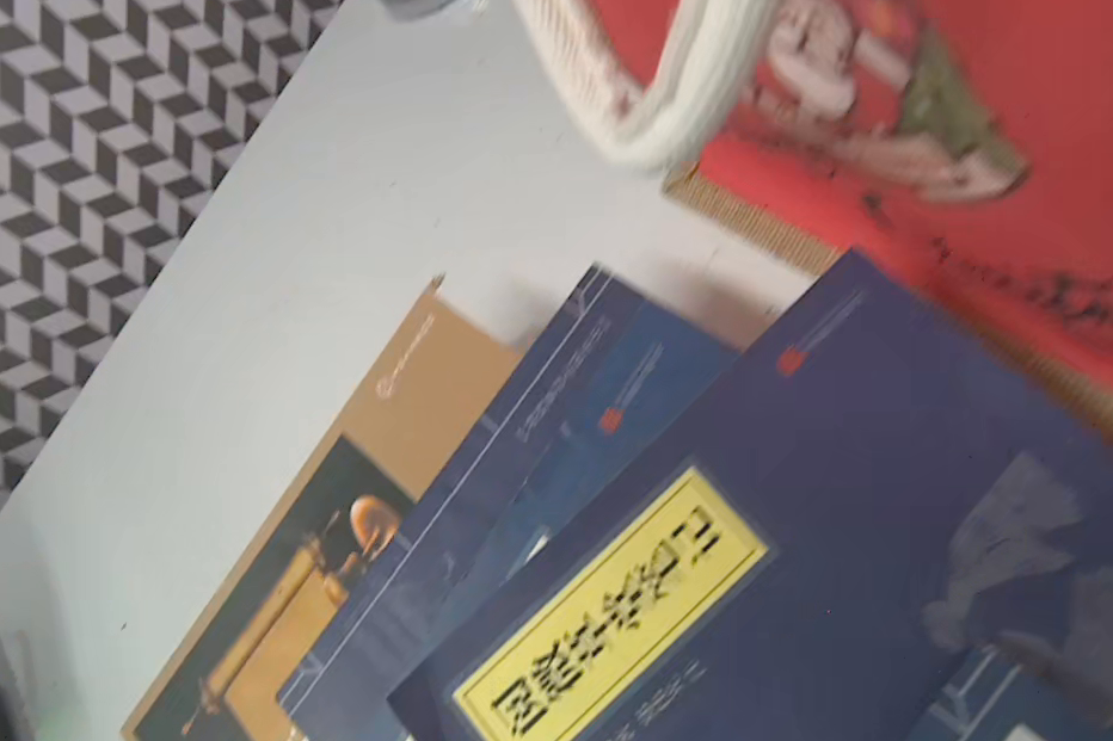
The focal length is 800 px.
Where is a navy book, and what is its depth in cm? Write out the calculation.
Location: (616, 349)
Edges: (279, 702), (665, 310)
Span in pixels = √((665 − 279)² + (702 − 310)²) = 550 px
Actual span ≈ 17.6 cm
Depth = focal length × actual span ÷ span in pixels = 800 × 17.6 ÷ 550 = 25.6 cm
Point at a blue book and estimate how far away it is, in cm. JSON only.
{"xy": [664, 711], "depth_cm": 20.2}
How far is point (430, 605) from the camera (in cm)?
25.1
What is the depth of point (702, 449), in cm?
22.4
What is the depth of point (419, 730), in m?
0.219
